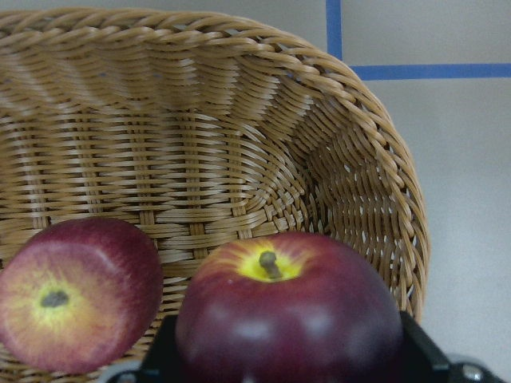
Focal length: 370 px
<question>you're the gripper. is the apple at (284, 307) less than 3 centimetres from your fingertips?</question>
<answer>no</answer>
